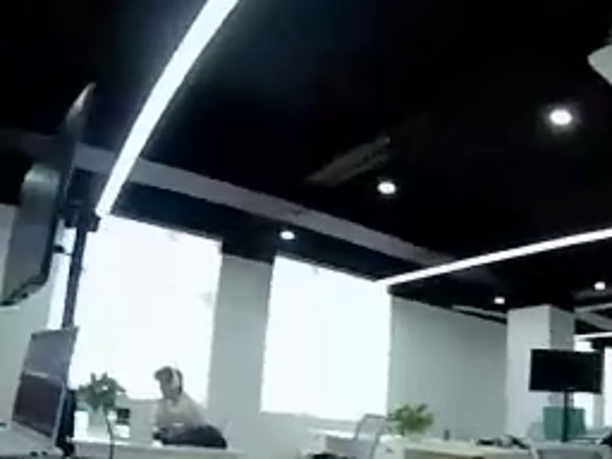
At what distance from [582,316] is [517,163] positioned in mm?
2913

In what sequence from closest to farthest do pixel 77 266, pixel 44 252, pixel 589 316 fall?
pixel 44 252, pixel 77 266, pixel 589 316

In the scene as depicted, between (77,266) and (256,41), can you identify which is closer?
(77,266)

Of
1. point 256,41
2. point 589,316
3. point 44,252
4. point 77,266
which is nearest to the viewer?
point 44,252

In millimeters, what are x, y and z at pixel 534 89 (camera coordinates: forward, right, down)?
(2769, 1321, -912)

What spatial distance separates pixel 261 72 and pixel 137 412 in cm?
209.9

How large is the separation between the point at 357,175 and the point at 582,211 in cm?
193.4

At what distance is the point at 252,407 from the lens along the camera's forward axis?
4341 millimetres

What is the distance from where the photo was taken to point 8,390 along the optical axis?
3.331m

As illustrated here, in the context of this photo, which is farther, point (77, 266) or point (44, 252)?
point (77, 266)

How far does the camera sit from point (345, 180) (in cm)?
416.0

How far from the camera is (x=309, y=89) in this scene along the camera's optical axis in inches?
126.05

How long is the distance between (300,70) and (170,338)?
8.311 ft

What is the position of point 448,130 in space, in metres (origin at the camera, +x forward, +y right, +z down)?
(3.338, 0.943, -0.709)

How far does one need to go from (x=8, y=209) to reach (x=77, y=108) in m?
3.755

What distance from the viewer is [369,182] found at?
4.173m

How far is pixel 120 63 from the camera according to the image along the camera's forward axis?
297.6cm

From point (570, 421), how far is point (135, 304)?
372.5 centimetres

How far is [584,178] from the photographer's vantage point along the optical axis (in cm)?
343.2

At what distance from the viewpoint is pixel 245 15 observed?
2.653m

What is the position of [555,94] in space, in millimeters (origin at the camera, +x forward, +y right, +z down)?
(2750, 1460, -899)

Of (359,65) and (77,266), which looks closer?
(77,266)

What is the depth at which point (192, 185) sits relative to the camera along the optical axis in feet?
13.581
